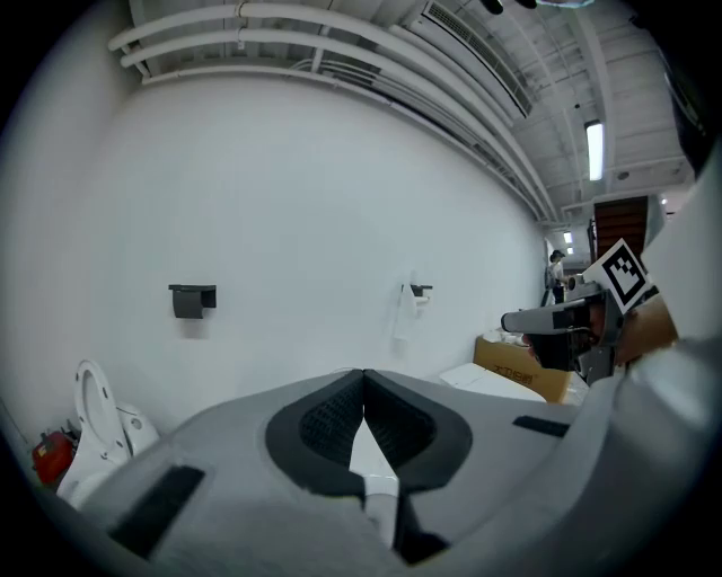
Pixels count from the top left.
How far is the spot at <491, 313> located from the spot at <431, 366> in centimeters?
94.5
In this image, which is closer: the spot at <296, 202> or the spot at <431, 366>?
spot at <296, 202>
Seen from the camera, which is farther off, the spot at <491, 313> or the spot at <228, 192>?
spot at <491, 313>
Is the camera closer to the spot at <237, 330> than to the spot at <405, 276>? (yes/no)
Yes.
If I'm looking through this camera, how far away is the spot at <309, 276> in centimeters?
78.6
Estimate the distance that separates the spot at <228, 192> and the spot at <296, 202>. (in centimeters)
33.4
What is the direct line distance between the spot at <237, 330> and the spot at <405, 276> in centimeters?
93.6
